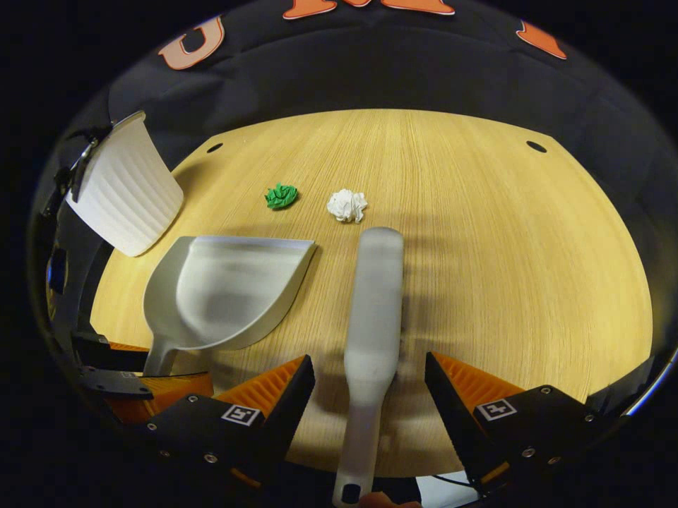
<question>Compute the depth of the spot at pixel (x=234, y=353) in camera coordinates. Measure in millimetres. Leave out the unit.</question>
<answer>181</answer>
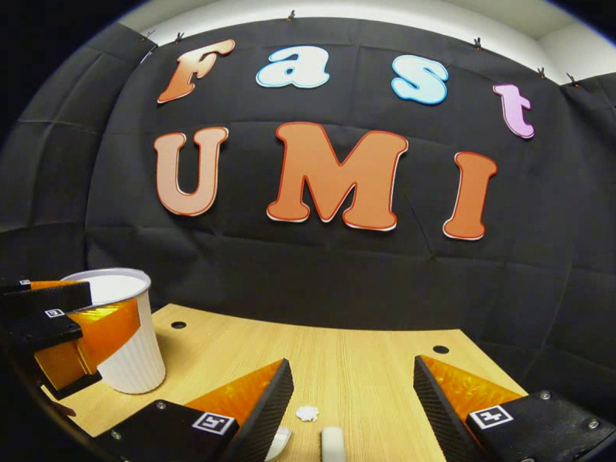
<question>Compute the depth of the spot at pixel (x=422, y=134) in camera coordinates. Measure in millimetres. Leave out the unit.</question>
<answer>567</answer>
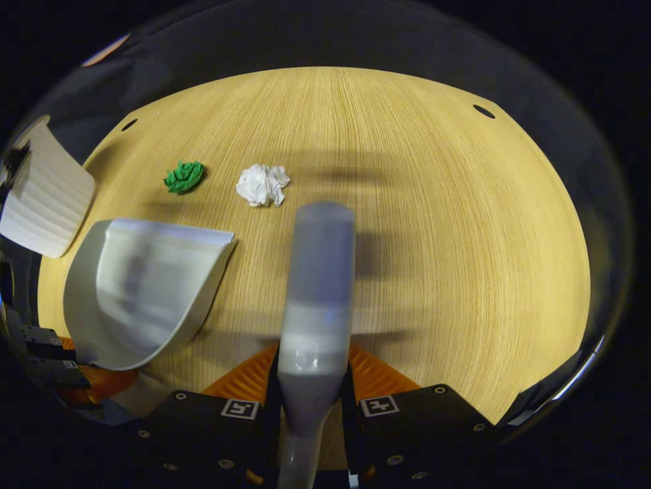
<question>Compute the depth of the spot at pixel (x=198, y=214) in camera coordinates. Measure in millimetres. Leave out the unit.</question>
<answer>172</answer>
